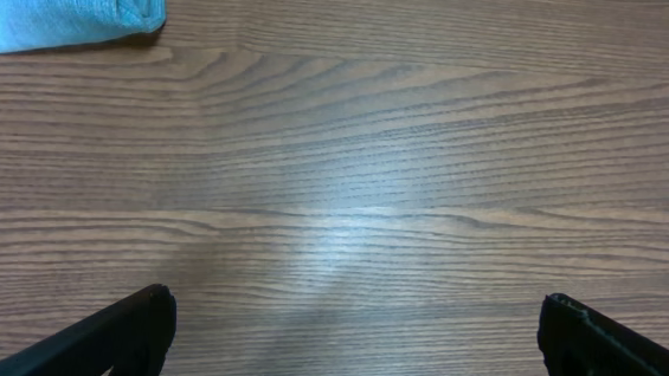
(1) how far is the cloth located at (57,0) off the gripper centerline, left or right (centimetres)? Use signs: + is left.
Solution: 18.4
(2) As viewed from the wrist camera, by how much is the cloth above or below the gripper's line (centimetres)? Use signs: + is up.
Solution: 6.4
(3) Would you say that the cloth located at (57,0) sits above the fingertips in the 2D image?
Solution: yes
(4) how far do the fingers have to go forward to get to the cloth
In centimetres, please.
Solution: 18.3
